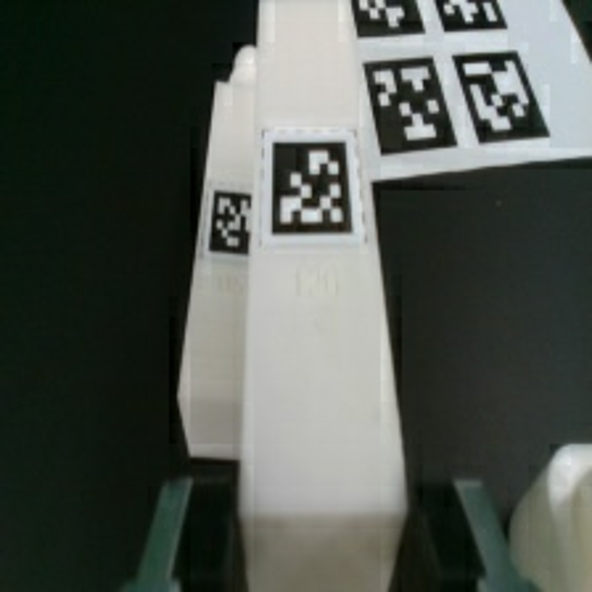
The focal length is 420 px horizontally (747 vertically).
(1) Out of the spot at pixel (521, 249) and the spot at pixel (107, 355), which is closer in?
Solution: It's the spot at pixel (107, 355).
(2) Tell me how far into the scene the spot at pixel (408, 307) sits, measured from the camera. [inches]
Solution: About 8.2 inches.
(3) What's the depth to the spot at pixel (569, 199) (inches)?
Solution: About 9.4 inches.
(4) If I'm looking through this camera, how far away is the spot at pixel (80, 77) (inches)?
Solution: I'd say 10.1 inches.
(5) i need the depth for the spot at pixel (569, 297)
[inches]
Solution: It's roughly 8.5 inches from the lens.
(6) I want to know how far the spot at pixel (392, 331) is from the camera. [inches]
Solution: I'd say 8.0 inches.
